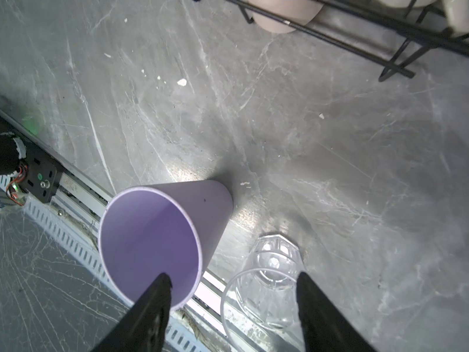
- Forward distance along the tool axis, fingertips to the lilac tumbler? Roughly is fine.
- 5 cm.
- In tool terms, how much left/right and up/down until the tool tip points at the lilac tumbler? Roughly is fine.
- Left by 3 cm, up by 1 cm.
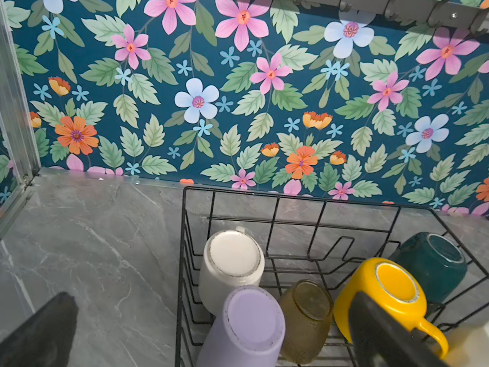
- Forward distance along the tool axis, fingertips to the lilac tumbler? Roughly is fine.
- 8 cm.
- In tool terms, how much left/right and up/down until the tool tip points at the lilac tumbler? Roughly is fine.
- Right by 2 cm, down by 18 cm.
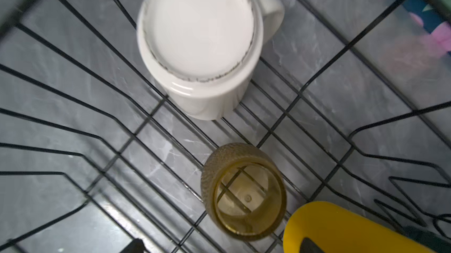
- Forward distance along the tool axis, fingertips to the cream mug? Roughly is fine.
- 7 cm.
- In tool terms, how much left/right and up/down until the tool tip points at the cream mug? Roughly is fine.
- Left by 1 cm, up by 10 cm.
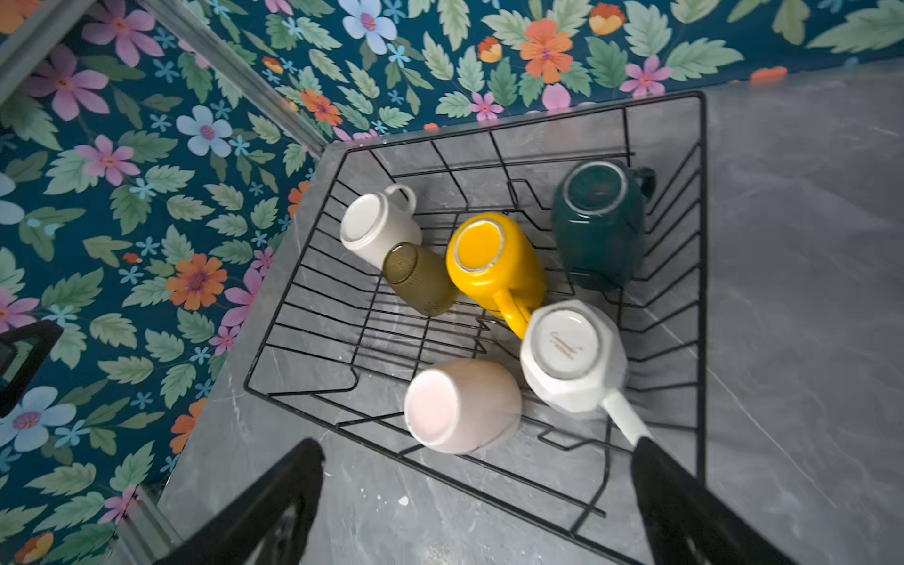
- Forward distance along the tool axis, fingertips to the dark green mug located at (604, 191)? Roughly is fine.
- 18 cm.
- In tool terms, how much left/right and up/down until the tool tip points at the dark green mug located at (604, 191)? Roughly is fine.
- Right by 10 cm, up by 3 cm.
